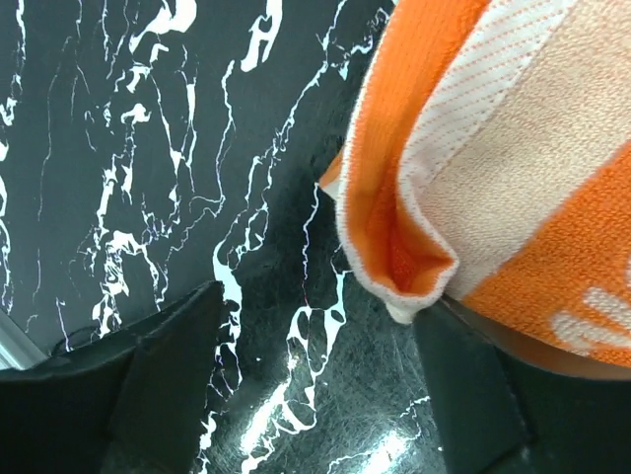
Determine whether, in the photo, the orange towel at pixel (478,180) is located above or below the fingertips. above
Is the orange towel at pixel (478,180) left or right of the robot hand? right
